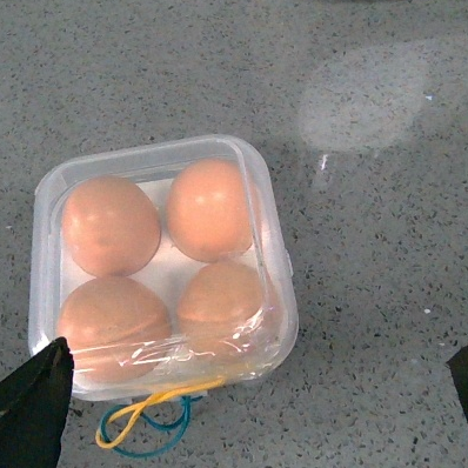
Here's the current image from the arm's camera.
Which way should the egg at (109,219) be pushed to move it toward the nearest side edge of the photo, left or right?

left

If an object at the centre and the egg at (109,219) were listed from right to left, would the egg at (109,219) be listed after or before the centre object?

after

